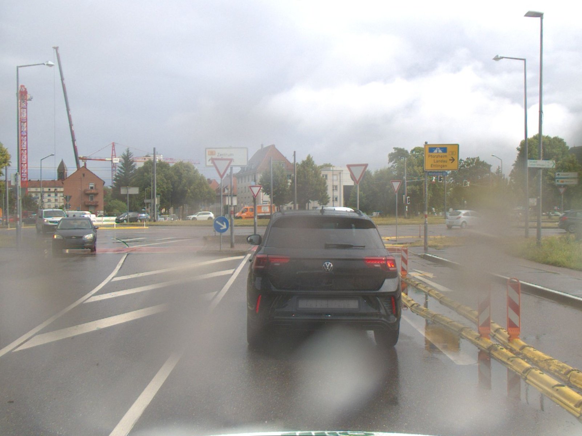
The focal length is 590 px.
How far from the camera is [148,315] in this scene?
29.0 feet

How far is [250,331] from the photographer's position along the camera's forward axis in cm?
619

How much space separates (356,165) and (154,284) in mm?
10571

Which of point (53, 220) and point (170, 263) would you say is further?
point (53, 220)

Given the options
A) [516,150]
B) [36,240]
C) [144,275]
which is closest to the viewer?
[144,275]

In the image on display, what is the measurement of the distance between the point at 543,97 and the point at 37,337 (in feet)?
60.8

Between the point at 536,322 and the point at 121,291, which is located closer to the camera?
the point at 536,322

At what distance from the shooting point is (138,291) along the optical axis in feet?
38.8

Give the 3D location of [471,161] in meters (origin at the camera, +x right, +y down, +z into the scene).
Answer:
(7.78, -2.30, 25.20)

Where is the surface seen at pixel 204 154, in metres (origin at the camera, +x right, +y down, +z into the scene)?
(-3.66, -2.58, 24.96)

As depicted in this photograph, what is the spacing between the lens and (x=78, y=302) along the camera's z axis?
34.1ft

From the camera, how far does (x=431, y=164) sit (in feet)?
83.6

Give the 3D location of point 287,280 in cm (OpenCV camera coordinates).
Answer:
(-4, 64, 628)

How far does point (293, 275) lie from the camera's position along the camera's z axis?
6.28 m

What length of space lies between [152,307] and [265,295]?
3.94 meters

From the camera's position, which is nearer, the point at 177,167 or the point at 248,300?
the point at 248,300

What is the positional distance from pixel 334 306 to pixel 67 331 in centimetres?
381

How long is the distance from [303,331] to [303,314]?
0.62ft

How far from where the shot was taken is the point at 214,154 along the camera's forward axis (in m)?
25.2

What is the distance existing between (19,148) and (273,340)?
31.4 meters

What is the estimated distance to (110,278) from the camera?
47.9 feet

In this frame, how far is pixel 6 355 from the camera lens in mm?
6653

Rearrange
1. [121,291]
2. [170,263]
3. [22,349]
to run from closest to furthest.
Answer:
[22,349]
[121,291]
[170,263]
